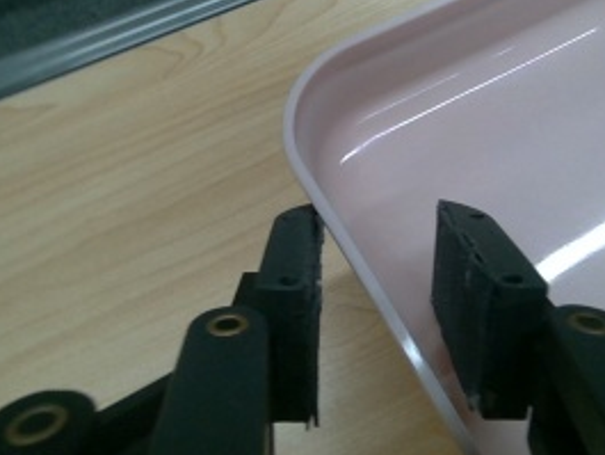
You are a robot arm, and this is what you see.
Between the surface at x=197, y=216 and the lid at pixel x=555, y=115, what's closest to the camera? the lid at pixel x=555, y=115
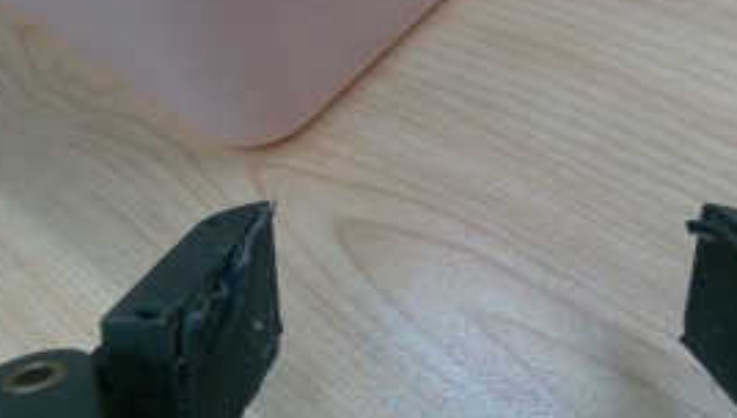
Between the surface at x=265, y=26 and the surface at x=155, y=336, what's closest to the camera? the surface at x=155, y=336
